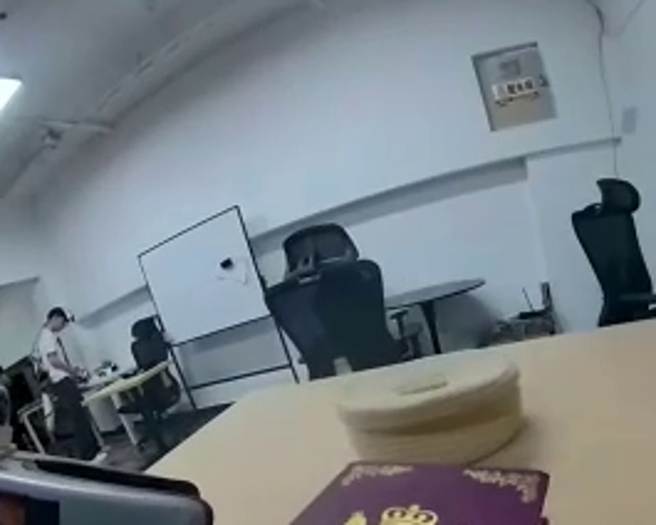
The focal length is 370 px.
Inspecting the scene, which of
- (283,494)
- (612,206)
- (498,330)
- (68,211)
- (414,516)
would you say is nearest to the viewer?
(414,516)

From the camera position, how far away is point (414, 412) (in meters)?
0.330

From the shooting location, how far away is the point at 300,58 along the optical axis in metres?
2.887

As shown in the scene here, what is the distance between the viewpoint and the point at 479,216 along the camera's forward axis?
8.413ft

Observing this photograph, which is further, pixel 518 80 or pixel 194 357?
pixel 194 357

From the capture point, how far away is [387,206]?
2.812 meters

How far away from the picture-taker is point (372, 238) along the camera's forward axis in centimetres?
287.4

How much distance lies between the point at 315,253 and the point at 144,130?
2.781 metres

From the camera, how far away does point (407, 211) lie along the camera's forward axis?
2761mm

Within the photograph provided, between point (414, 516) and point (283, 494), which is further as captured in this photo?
point (283, 494)

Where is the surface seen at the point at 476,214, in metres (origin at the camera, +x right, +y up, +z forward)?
(1.017, 0.375, 2.574)

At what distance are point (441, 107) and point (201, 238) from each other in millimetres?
2032

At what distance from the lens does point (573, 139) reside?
2224mm

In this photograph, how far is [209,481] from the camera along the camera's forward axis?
47.6 cm

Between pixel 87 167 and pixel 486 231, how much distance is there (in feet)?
12.554

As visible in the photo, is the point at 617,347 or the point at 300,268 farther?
the point at 300,268

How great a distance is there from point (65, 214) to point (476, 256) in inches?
165.57

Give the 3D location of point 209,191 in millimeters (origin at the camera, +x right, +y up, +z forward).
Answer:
(-983, 606, 3259)

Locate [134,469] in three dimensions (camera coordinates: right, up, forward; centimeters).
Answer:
(-167.9, -157.0, 266.5)

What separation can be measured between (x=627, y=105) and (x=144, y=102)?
12.281 feet

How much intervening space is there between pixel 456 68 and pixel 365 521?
2.865 meters

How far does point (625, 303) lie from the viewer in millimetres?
1348

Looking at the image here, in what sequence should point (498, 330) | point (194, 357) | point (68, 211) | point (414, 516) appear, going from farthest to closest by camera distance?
1. point (68, 211)
2. point (194, 357)
3. point (498, 330)
4. point (414, 516)
